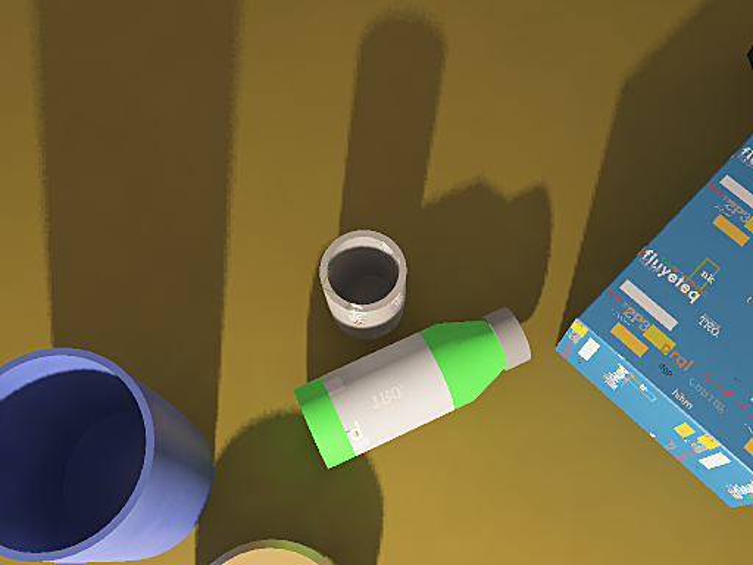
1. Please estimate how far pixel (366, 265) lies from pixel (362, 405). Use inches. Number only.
3
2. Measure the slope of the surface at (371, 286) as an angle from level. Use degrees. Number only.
0
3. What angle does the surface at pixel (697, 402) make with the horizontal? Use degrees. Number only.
0
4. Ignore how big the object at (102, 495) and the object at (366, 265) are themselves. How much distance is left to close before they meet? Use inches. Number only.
4
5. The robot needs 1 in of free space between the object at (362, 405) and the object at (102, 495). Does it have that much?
Yes
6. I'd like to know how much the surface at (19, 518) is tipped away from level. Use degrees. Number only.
90
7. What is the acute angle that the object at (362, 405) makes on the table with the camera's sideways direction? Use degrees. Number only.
25
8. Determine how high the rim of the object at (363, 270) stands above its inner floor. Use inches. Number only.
2
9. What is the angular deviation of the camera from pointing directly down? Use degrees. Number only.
19
